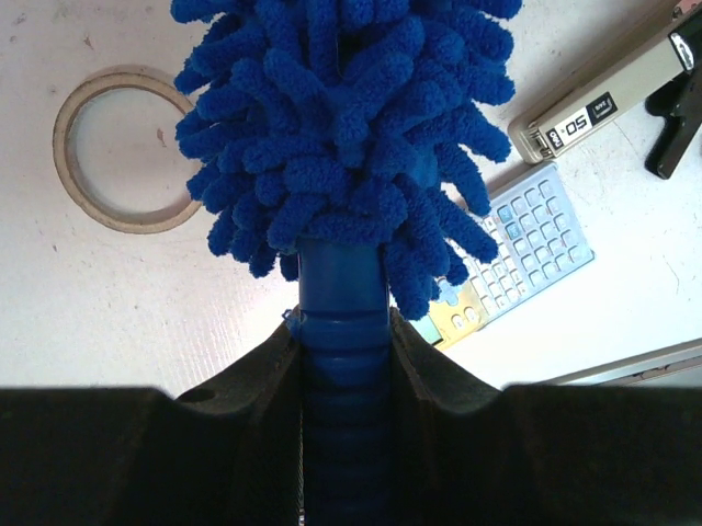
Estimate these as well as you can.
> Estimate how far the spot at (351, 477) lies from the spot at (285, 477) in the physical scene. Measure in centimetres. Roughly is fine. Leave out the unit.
3
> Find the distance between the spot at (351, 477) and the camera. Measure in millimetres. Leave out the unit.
105
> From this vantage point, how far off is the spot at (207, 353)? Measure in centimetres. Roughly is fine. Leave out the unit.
30
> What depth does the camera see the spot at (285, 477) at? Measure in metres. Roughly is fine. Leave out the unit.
0.08
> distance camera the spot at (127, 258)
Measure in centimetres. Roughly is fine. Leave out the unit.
27
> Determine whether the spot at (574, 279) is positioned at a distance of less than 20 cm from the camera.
nope
